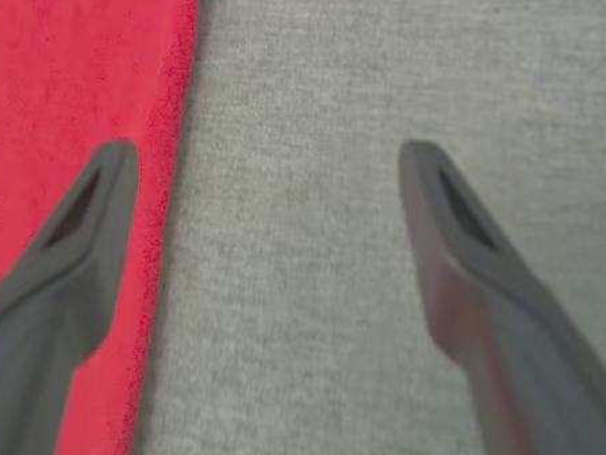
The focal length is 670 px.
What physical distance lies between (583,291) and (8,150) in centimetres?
16.0

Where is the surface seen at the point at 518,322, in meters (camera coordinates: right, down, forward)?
(0.025, 0.011, 0.080)

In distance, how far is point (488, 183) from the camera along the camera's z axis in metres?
0.165

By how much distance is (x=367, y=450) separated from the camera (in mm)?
159

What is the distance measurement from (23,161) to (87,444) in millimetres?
81

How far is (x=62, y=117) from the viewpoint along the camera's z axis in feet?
0.624

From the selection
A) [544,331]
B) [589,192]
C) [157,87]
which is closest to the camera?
[544,331]

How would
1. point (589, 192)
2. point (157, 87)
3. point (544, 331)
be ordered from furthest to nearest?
point (157, 87) > point (589, 192) > point (544, 331)

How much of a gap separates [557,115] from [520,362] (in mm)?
105

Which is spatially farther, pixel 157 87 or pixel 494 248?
pixel 157 87

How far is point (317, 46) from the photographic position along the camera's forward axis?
18.0 centimetres

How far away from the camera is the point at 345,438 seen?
160 millimetres

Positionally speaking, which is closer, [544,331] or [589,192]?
[544,331]

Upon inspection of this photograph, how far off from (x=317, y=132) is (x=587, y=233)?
0.069 m

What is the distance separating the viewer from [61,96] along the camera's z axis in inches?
7.56

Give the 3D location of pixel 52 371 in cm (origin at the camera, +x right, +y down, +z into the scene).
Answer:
(-2.8, 1.6, 7.5)

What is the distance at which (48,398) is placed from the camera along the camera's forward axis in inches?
2.91

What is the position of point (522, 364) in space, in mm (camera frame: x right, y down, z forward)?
(24, 15, 76)

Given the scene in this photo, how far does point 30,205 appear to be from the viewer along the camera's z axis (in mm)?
186

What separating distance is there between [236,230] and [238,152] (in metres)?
0.021

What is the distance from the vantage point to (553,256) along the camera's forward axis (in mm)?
159

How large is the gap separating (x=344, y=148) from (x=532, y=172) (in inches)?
1.82

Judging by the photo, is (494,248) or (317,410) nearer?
(494,248)
